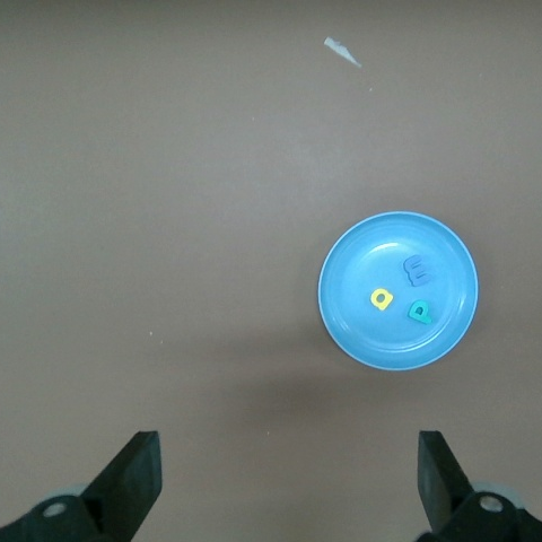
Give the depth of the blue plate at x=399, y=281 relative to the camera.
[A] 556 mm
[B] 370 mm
[A]
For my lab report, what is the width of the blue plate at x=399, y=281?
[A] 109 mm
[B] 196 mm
[B]
